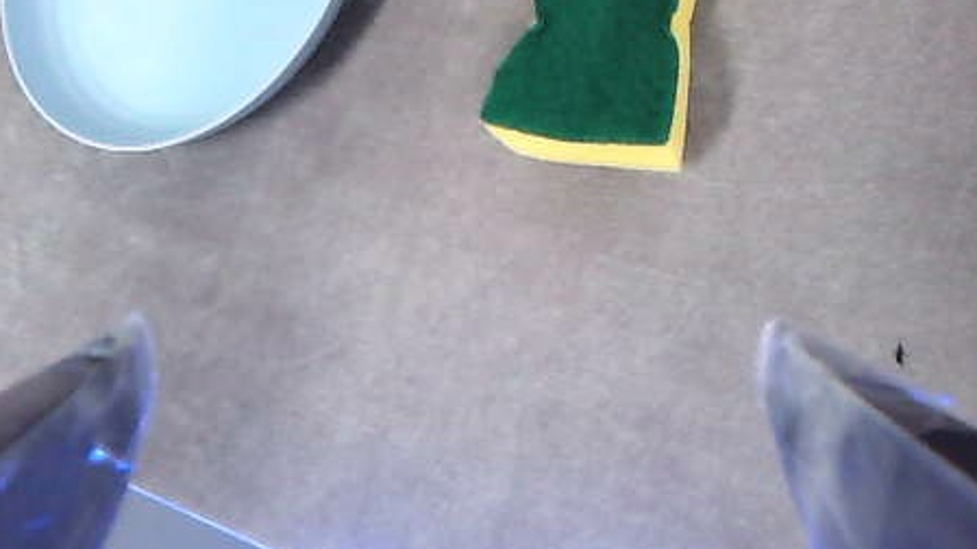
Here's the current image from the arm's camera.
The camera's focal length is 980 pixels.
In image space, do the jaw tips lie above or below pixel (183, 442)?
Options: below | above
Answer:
above
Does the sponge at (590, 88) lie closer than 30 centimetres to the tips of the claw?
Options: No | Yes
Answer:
Yes
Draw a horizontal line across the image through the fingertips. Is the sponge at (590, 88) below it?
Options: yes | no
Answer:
no
